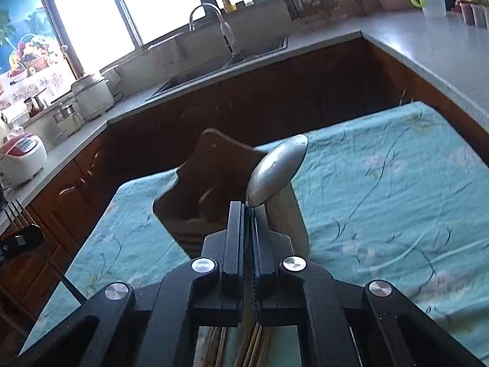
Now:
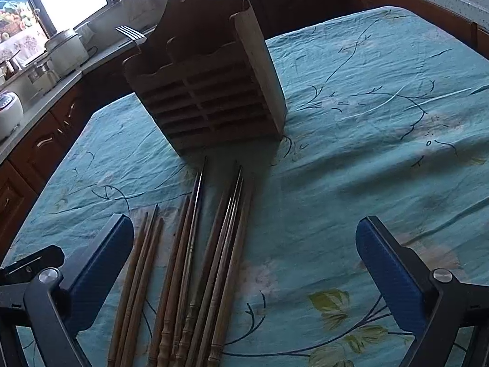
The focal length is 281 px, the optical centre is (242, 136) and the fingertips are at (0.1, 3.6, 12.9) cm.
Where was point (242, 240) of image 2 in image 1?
out of view
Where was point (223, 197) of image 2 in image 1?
[246, 333]
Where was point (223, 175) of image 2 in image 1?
[246, 311]
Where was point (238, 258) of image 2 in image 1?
out of view
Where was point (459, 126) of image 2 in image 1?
[461, 290]
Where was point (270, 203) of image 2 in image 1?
[285, 347]
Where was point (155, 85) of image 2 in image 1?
[186, 231]
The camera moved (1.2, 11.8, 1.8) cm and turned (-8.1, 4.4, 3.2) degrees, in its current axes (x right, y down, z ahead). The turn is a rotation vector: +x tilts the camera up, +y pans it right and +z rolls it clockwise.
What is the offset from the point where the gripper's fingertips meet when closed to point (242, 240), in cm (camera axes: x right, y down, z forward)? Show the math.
Match in image 1: out of view, so can't triangulate
Depth by eye ~ 20.8 cm
Right of the camera ~ 0.0 cm
Down from the camera ~ 8.0 cm
From the fingertips = (right, down, depth) - fingertips = (0.0, 8.0, 20.8) - (0.1, 3.6, 12.9) = (-0.1, 4.4, 7.9) cm
Would closing now pinch that exact spot? no
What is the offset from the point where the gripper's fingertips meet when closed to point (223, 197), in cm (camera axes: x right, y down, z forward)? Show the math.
Match in image 1: (246, 333)
Lens distortion: too large to triangulate
Depth by eye ~ 25.0 cm
Right of the camera = (x - centre x) * depth / focal length = (223 - 242) * 25.0 / 281 = -1.7 cm
Down from the camera = (y - centre y) * depth / focal length = (197 - 136) * 25.0 / 281 = 5.4 cm
From the fingertips = (right, down, depth) - fingertips = (-1.7, 5.4, 25.0) - (0.1, 3.6, 12.9) = (-1.8, 1.8, 12.1) cm
Would closing now pinch that exact spot? no
